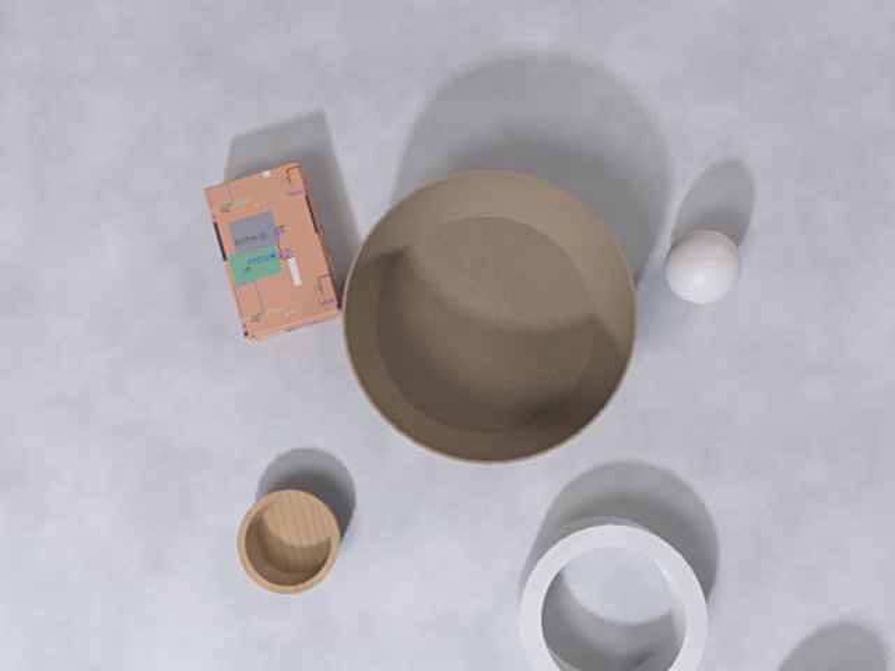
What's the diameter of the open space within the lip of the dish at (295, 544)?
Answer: 1.9 inches
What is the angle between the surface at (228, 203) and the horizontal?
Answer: 0 deg
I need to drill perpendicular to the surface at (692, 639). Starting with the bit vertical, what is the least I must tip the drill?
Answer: 1 deg
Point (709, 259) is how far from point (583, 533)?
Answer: 6.2 inches
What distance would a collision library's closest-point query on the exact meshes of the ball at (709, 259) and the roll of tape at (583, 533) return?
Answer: 5.0 inches
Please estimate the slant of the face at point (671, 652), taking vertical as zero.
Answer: 1 deg
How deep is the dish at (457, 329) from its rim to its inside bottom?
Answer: 1.9 inches
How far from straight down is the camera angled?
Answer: 4 deg
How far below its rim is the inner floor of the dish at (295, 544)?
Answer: 0.6 inches
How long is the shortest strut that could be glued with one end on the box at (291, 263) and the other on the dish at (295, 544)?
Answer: 3.3 inches
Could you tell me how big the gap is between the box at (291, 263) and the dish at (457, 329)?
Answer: 0.4 inches
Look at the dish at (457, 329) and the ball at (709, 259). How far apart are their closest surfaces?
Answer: 1.3 inches
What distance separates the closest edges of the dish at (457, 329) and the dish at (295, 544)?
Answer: 2.5 inches
